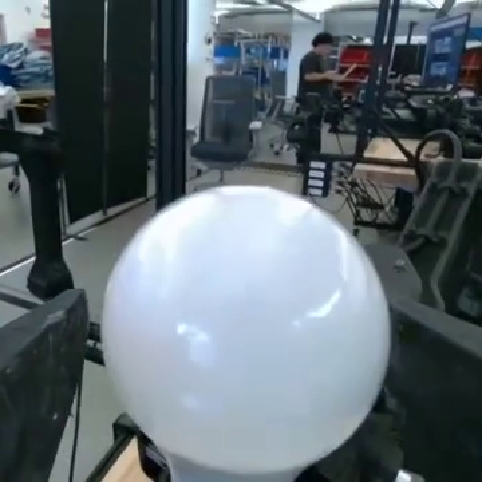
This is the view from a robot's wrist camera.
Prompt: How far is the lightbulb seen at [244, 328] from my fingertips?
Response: 3.0 centimetres

